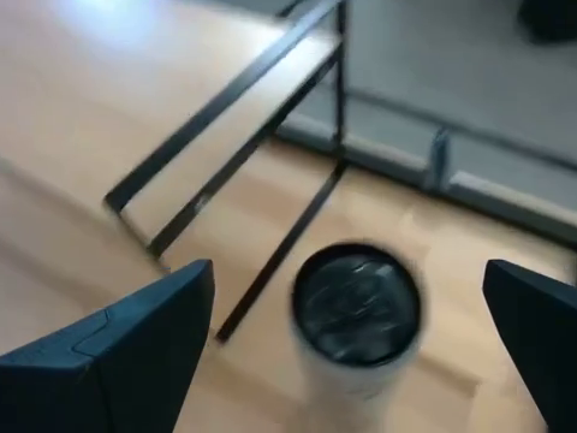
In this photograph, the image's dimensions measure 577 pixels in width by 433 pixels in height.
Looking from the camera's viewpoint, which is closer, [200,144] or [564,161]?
[200,144]

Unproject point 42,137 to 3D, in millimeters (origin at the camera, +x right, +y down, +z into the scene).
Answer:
(-112, -36, 189)

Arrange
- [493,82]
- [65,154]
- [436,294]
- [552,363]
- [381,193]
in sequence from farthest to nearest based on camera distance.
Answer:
[493,82] > [381,193] > [436,294] > [65,154] > [552,363]

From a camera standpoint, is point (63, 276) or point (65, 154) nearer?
point (65, 154)

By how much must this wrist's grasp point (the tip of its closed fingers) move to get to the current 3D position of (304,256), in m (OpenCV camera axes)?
(-0.007, 0.014, 0.206)

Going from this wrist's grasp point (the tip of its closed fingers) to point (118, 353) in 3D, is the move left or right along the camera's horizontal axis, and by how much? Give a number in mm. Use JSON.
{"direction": "left", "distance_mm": 47}

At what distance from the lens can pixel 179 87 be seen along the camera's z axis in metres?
0.205

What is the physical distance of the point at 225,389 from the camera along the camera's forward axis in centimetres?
26.6

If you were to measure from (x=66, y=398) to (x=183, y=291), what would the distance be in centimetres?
3.4

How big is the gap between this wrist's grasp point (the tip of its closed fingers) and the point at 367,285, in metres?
0.093

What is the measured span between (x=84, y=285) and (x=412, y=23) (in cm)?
185.2

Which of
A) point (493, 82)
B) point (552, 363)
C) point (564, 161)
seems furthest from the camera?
point (493, 82)

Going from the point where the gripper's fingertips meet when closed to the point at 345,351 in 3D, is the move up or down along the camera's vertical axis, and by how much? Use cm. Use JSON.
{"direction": "down", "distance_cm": 4.5}

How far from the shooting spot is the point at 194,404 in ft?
0.858

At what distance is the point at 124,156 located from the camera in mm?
182

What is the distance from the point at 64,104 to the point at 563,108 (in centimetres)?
174.2

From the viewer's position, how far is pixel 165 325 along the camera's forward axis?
81mm

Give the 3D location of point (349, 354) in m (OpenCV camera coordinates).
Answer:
(0.028, 0.064, 0.181)

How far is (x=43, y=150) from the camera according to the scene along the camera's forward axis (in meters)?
0.186

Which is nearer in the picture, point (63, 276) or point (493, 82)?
point (63, 276)

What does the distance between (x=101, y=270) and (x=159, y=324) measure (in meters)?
0.262

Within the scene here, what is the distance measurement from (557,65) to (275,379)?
6.196ft

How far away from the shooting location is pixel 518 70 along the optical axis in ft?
5.109

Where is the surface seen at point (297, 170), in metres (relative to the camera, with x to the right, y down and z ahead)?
(0.009, -0.042, 0.359)

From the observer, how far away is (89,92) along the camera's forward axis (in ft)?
0.670

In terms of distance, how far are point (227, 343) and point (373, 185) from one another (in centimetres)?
17.9

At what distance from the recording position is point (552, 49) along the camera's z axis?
5.314 ft
